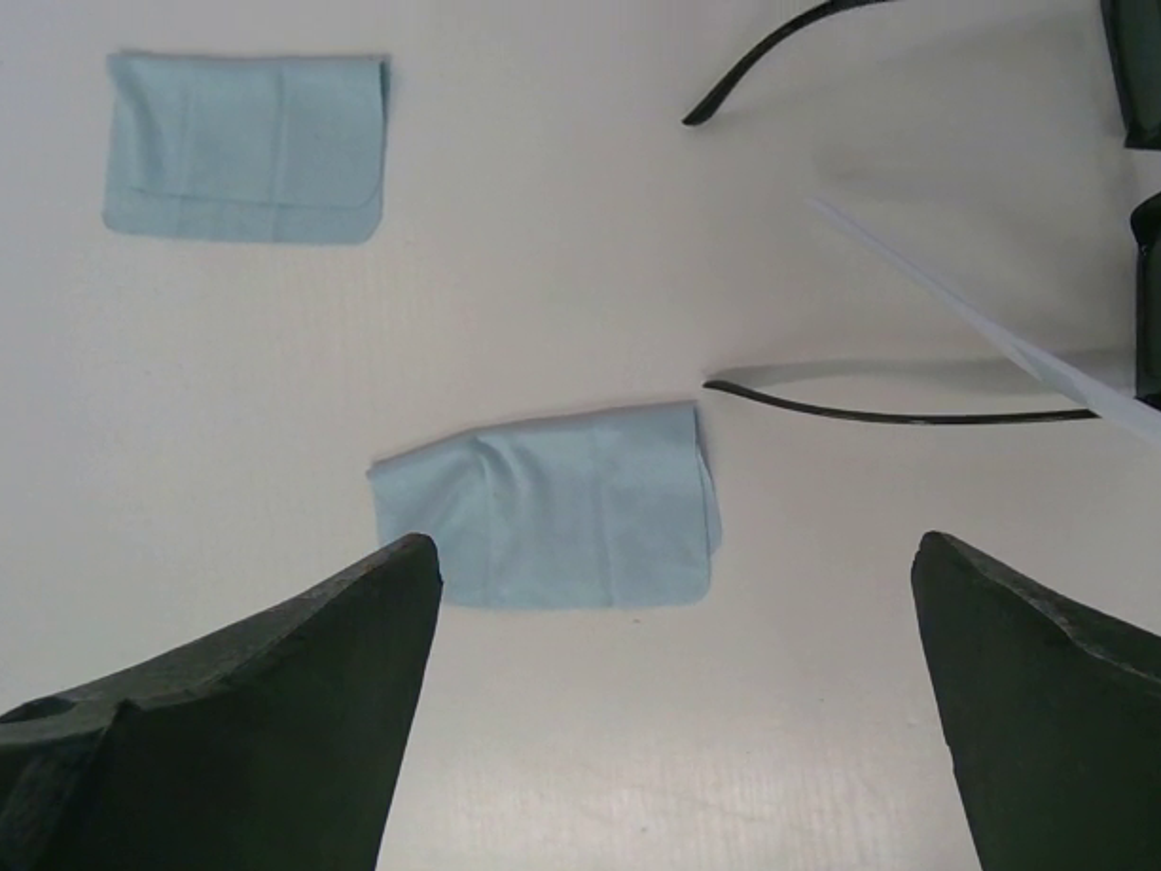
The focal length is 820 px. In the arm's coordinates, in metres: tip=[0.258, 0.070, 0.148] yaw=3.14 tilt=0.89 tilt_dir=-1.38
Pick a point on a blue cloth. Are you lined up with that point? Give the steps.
Blue cloth: pixel (245, 137)
Spot straight below the gripper: (771, 495)
Offset right in the picture: about -0.221 m
Offset up in the picture: about 0.147 m
Picture right, in the arm's axes = (cos(yaw), sin(yaw)) = (cos(3.14), sin(3.14)) = (-1.000, 0.002)
Picture up, in the arm's axes = (-sin(yaw), cos(yaw)) = (-0.002, -1.000)
Move = offset right * picture right + offset up * picture up = -0.221 * (-1.000, 0.002) + 0.147 * (-0.002, -1.000) = (0.221, -0.147) m
Target = tip + move = (0.258, 0.070) + (0.221, -0.147) = (0.479, -0.077) m
Distance to move = sqrt(0.221^2 + (-0.147)^2) = 0.265 m
Lined up (within 0.02 m)? 0.265 >= 0.02, so no
